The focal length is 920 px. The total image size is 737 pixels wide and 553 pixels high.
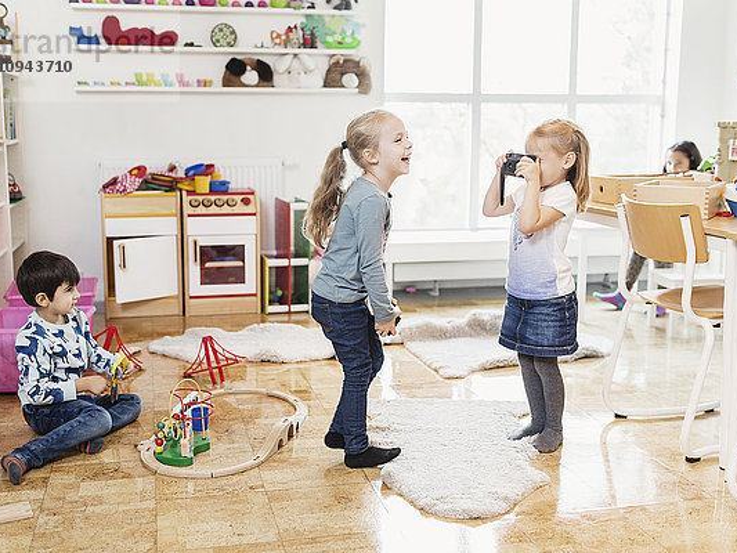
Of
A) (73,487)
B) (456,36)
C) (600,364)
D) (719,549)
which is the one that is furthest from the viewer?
(456,36)

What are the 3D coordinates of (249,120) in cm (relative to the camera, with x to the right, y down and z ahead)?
(-67, -87, 517)

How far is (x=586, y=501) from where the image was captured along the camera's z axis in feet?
7.96

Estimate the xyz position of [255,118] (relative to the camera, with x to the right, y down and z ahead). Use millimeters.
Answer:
(-636, -888, 5169)

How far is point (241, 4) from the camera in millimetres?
5022

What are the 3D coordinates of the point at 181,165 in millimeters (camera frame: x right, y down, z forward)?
(-1031, -615, 5098)

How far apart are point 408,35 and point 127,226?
206 cm

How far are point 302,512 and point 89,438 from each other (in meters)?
0.79

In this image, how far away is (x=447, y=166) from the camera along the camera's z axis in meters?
5.65

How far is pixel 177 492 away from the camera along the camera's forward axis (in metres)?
2.48

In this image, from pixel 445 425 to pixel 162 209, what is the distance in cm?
226

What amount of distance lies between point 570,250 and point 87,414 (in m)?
3.15

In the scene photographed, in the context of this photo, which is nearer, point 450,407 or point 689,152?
point 450,407

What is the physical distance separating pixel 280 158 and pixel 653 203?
2.88 m

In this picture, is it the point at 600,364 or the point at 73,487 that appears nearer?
the point at 73,487

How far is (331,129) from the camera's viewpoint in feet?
17.4

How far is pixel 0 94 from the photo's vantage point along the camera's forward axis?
431 cm

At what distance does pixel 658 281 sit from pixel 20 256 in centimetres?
332

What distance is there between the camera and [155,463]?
2664 mm

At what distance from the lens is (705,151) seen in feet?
19.2

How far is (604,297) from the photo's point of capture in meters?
4.96

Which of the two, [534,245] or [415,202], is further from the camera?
[415,202]

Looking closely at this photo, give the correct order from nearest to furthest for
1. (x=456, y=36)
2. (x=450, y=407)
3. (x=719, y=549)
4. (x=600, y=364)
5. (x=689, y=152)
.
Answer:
(x=719, y=549)
(x=450, y=407)
(x=600, y=364)
(x=689, y=152)
(x=456, y=36)
